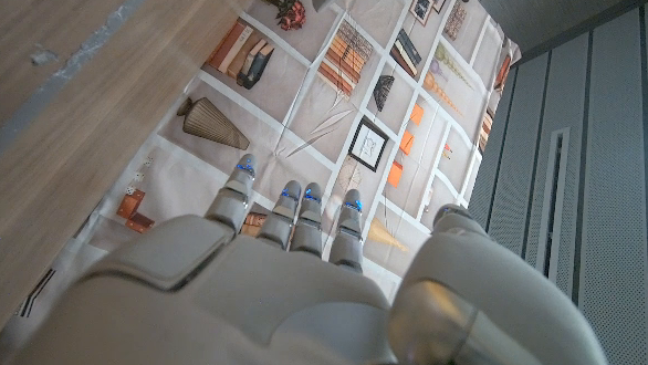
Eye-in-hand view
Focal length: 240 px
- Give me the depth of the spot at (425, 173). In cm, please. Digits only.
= 72.3
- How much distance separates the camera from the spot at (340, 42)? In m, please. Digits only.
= 0.628
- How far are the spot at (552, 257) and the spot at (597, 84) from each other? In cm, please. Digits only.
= 106.2
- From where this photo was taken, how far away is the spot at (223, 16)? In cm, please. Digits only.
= 42.8
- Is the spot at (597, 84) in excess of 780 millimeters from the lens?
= yes
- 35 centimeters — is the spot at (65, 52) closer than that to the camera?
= yes
